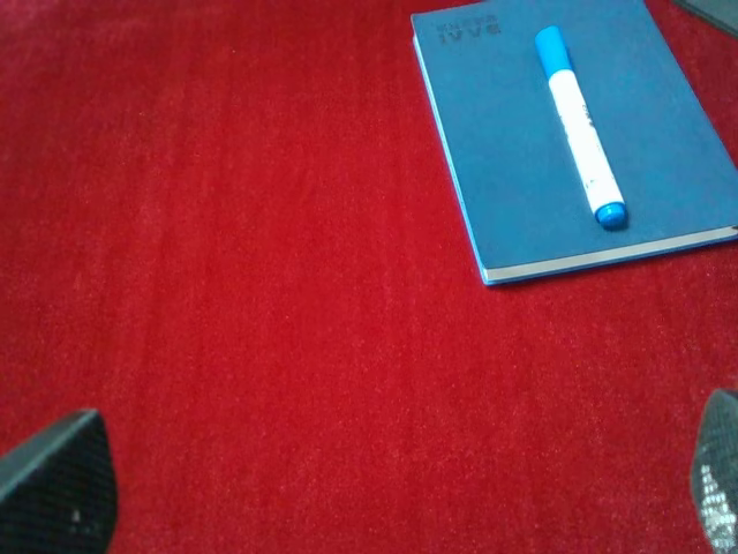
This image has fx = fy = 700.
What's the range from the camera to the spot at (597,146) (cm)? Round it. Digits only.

39

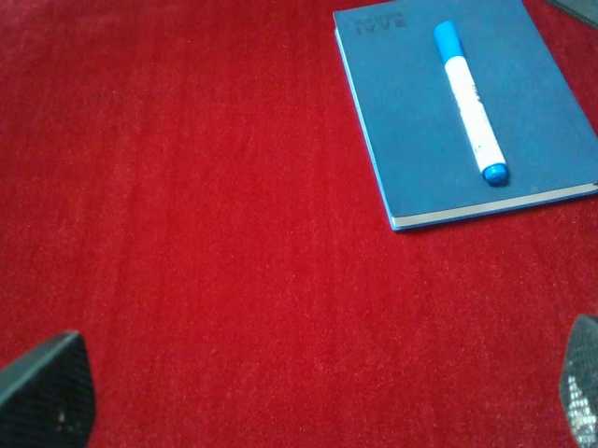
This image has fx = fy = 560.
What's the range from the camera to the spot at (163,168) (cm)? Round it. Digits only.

42

